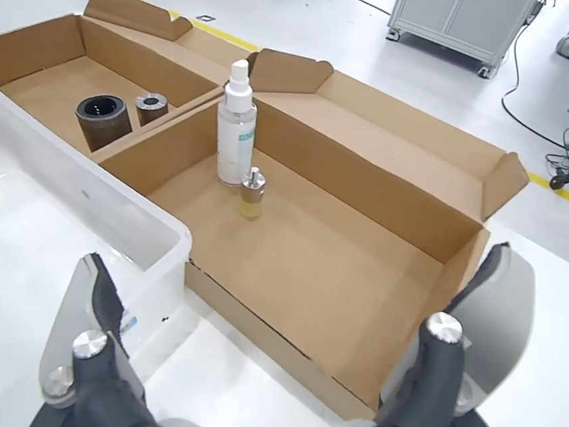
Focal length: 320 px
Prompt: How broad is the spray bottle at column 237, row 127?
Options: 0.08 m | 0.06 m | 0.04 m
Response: 0.04 m

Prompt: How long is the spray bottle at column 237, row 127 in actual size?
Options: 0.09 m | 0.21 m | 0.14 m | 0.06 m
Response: 0.14 m

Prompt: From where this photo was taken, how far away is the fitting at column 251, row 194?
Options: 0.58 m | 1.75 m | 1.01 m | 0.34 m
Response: 0.34 m

